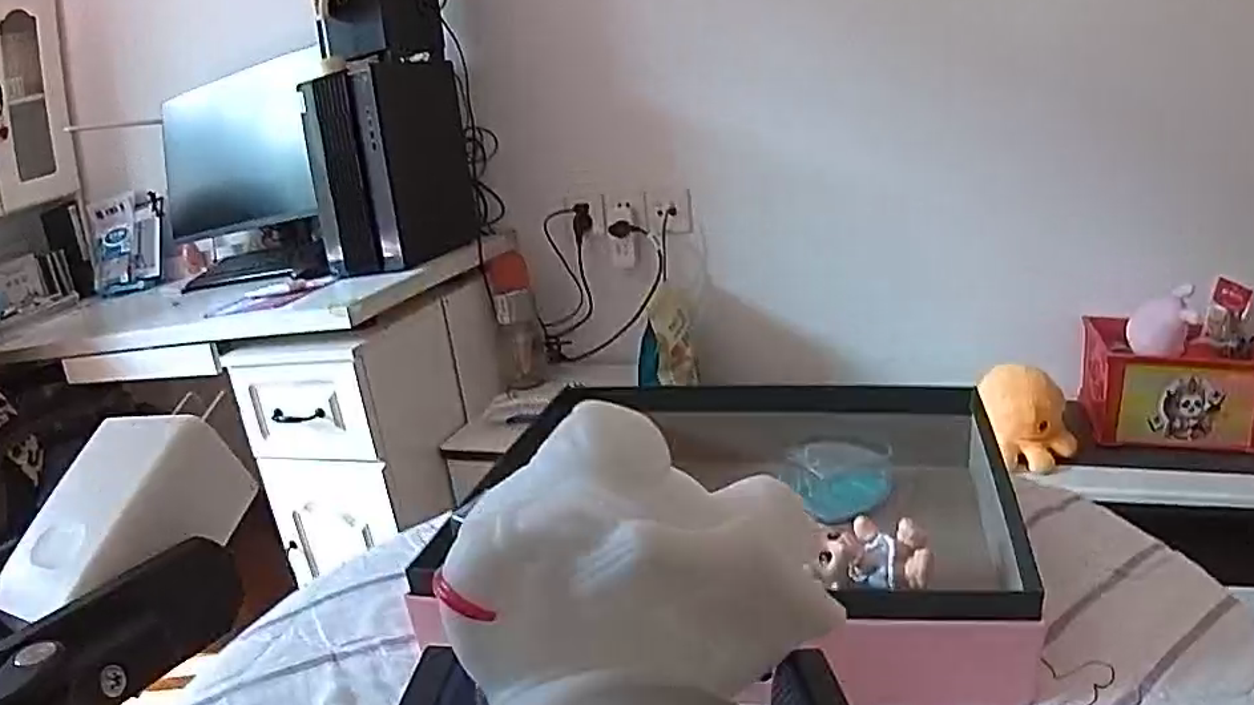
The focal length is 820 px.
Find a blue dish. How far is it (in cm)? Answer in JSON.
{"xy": [838, 479], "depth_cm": 47.4}
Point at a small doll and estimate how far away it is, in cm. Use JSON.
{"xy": [874, 555], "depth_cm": 36.1}
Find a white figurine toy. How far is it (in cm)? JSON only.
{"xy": [619, 605], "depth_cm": 9.2}
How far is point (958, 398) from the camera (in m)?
0.493
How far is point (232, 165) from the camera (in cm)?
158.0
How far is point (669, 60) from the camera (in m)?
1.363
